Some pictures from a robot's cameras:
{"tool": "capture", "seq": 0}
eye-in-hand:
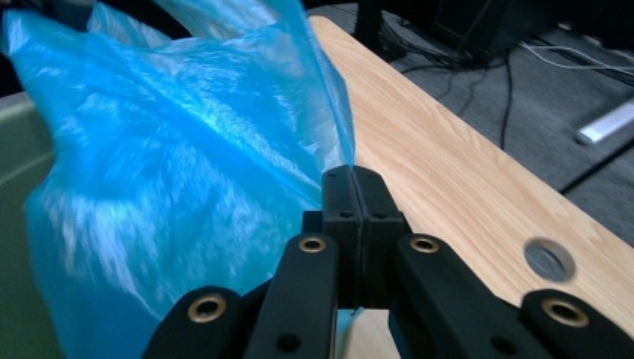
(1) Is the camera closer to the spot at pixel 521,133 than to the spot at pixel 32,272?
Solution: Nope.
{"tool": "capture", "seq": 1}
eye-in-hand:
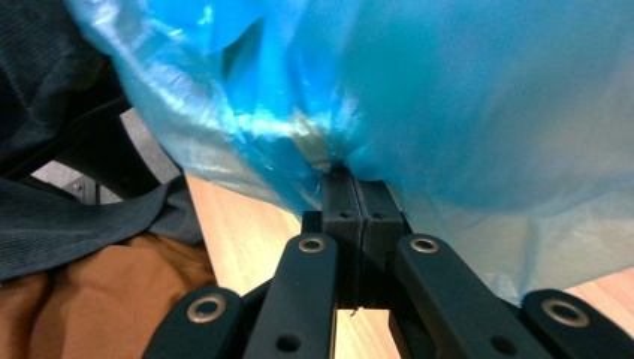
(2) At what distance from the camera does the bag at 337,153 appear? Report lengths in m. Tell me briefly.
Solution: Approximately 0.10 m.
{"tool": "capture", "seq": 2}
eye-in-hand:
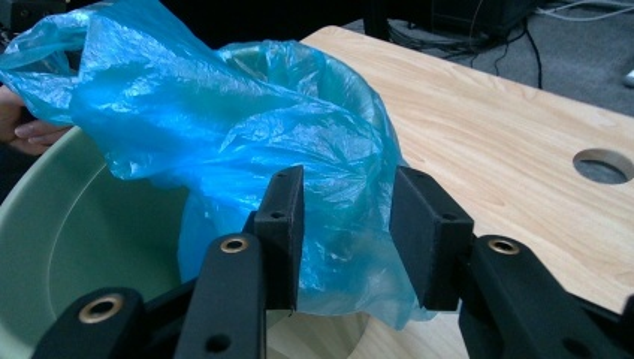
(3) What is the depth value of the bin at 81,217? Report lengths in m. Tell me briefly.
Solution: I'd estimate 0.21 m.
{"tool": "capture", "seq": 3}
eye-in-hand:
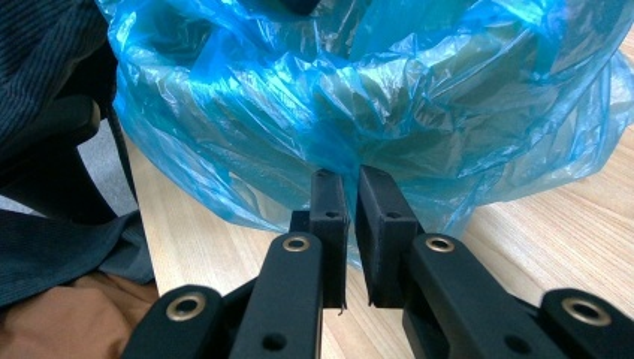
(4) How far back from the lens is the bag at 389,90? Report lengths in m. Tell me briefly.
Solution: Approximately 0.09 m.
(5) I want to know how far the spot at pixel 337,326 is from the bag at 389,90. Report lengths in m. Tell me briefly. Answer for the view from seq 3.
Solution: 0.20 m or so.
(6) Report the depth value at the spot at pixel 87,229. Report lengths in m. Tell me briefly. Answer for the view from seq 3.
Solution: Estimated at 0.41 m.
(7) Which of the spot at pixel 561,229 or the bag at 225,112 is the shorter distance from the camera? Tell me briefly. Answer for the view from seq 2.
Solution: The bag at 225,112 is nearer.
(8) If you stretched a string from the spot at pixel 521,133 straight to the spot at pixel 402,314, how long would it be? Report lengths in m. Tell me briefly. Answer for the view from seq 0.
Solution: Somewhere around 1.47 m.
